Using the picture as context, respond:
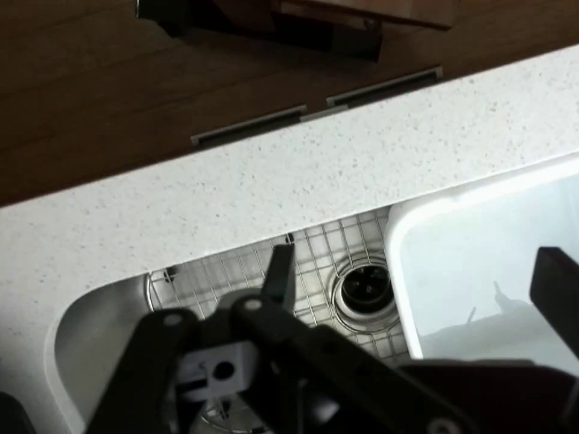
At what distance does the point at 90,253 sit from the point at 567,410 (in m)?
0.44

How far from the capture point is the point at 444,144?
41.0cm

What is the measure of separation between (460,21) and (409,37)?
15.0 centimetres

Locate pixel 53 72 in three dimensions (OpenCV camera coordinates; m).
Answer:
(-0.657, -0.407, 1.307)

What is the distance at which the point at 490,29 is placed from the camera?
1210mm

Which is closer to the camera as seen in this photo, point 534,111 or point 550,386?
point 550,386

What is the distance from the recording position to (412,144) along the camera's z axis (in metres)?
0.41

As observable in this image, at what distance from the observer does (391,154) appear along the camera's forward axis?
16.27 inches

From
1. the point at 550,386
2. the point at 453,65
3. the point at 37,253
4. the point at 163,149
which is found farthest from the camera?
the point at 163,149

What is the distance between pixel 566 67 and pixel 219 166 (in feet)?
1.10

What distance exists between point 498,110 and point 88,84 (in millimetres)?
1217

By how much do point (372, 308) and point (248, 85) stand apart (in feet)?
2.65

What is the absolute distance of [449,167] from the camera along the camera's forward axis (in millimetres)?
415

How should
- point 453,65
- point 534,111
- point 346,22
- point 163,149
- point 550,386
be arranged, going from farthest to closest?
point 163,149, point 453,65, point 346,22, point 534,111, point 550,386

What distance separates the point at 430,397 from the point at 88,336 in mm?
549

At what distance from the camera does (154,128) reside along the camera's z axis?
132.9 cm

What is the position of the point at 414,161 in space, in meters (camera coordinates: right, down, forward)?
(0.120, -0.053, 0.414)

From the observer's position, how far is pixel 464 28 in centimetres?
121.6

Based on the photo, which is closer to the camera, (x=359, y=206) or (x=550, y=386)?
(x=550, y=386)

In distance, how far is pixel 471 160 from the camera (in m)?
0.41

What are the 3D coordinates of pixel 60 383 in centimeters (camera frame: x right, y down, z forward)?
(-23.8, 17.4, 48.6)

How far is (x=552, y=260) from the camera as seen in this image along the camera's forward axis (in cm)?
14.0

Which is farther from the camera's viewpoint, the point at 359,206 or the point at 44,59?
the point at 44,59
